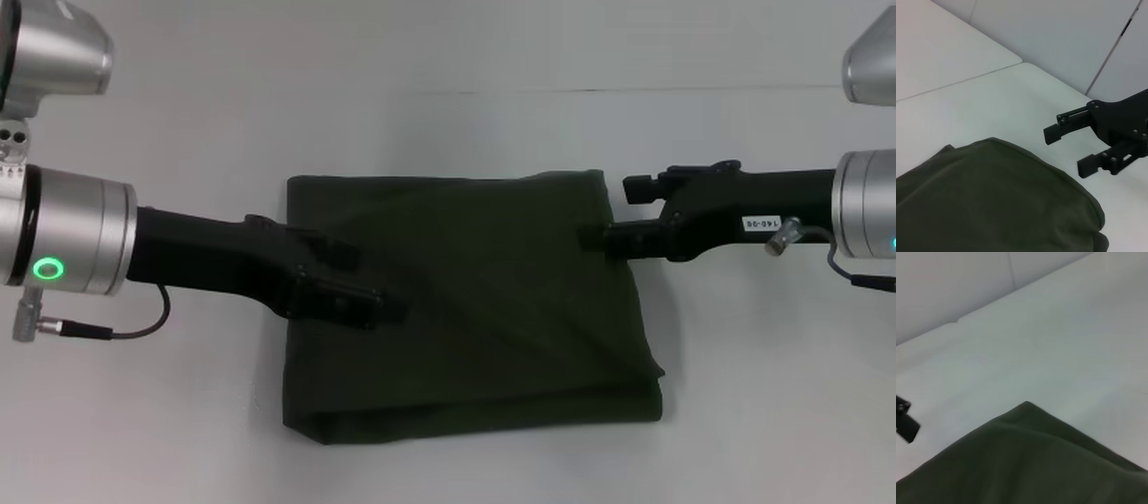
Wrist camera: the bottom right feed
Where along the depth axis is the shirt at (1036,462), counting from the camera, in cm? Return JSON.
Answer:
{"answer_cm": 36.8}
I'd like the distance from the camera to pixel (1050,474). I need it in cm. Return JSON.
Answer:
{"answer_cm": 34.9}
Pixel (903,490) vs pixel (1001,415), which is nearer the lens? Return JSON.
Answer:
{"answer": "pixel (903,490)"}
